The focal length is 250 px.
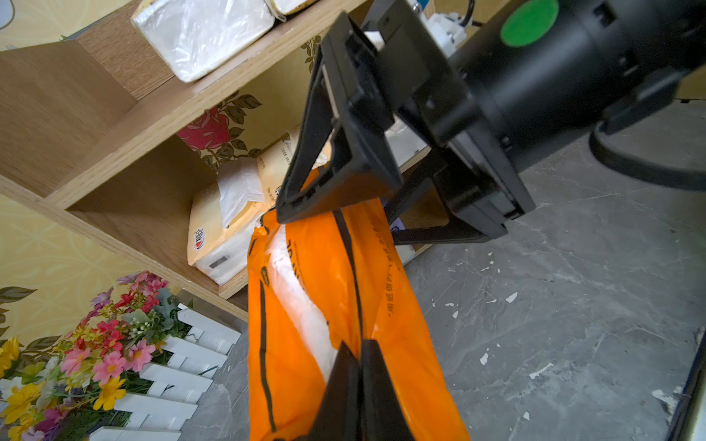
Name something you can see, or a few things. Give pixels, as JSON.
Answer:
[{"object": "orange pack", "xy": [324, 297]}]

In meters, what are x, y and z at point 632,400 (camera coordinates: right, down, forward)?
(0.251, 0.158, 0.223)

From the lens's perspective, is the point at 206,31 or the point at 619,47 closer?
the point at 619,47

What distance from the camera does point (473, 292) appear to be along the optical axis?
1.081 ft

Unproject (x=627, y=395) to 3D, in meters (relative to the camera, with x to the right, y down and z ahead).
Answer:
(0.249, 0.156, 0.225)

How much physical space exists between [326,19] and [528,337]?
1.163ft

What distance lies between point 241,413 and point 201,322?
13.8cm

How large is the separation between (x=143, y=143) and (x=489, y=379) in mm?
378

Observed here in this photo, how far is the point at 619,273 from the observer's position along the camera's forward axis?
0.914 feet

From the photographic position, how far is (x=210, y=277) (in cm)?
26.3

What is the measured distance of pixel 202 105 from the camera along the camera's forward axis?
17.2 cm

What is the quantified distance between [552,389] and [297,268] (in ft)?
0.978

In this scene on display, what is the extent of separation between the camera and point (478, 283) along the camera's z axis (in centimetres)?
33.4

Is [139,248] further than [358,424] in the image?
Yes

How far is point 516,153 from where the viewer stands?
0.093 meters

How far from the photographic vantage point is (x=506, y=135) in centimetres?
8.8

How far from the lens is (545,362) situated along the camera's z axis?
0.855 feet

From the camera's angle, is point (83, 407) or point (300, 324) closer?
point (300, 324)
